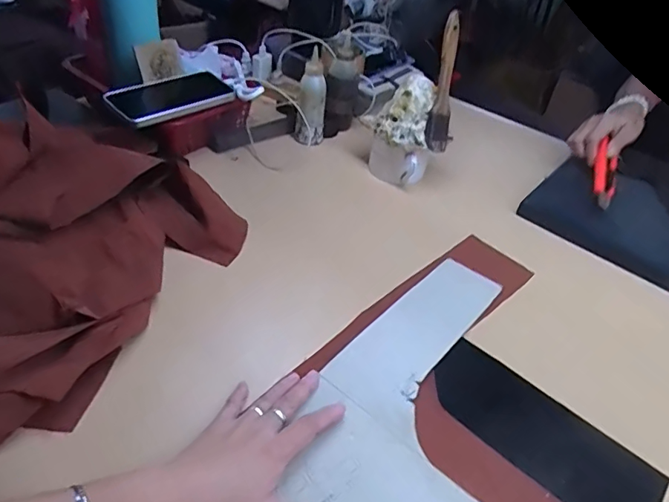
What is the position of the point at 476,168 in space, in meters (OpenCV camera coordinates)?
(0.209, -0.121, 0.749)

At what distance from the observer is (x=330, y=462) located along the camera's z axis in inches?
16.18

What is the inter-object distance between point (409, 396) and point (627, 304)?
13.72 inches

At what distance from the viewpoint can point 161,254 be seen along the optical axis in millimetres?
548

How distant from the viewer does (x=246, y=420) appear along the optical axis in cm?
41.5

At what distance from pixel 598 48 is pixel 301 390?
2.053 metres

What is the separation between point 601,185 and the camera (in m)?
0.683

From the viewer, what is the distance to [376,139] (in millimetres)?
709

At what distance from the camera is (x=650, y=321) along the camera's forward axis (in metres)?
0.619

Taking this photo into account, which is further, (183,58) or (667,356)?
(183,58)

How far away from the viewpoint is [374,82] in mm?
840

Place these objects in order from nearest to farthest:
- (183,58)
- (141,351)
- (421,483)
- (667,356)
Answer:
(421,483), (141,351), (667,356), (183,58)

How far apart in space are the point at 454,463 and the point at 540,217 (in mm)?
383

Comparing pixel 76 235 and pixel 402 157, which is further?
pixel 402 157

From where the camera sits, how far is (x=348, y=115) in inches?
31.98

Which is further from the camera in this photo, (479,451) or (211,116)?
(211,116)

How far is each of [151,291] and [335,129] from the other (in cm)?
43.3

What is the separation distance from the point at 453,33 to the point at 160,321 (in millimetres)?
493

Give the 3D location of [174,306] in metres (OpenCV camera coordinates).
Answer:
(-0.163, 0.056, 0.519)

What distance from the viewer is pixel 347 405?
0.447 metres

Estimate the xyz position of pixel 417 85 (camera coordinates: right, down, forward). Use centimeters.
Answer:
(10.9, -21.7, 66.5)

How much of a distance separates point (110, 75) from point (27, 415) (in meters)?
0.561

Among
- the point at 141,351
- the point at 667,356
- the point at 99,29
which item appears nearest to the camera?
the point at 141,351
